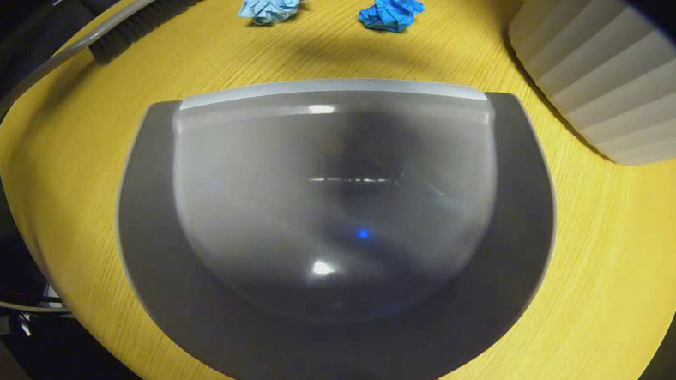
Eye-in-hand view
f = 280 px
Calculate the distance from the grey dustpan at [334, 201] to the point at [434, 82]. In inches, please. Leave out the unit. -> 4.1
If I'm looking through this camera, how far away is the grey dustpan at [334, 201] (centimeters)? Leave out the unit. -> 14.3
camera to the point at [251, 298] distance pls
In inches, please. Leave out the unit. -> 5.3
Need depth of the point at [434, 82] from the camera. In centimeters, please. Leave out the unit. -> 15.2
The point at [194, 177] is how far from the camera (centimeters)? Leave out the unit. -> 14.6
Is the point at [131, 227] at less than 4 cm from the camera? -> no
